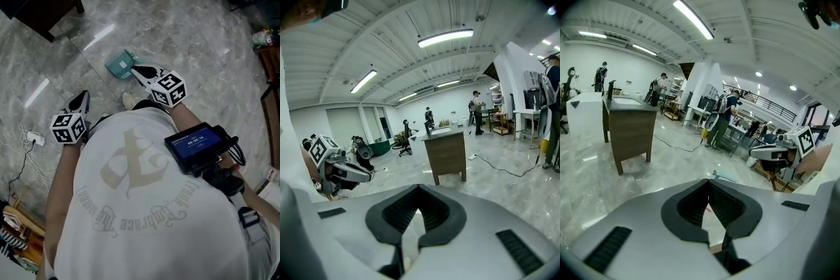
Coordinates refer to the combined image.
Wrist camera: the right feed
the point at column 682, row 124 distance to camera: 9.7 feet
the point at column 716, row 146 camera range: 7.4 feet
proximity winner the point at column 679, row 88 vs the point at column 684, row 174: the point at column 684, row 174
the point at column 684, row 174 to the point at column 682, row 124 straight line: 7.1 feet
distance the point at column 658, row 137 to the point at column 716, row 146: 4.9 feet
depth reading for the point at column 658, row 137: 5.6 feet
the point at column 655, row 154 depth estimate: 4.1 feet
viewer distance to the point at column 643, row 88: 12.3 feet
